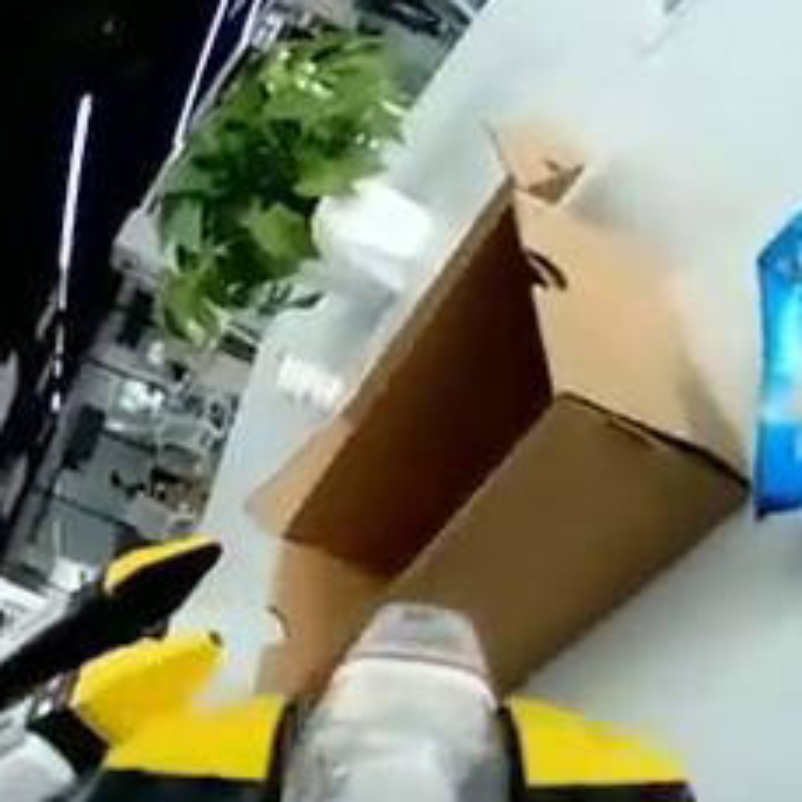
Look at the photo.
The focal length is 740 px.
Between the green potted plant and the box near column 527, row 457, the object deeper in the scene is the green potted plant.
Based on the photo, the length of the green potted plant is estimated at 0.395 m.
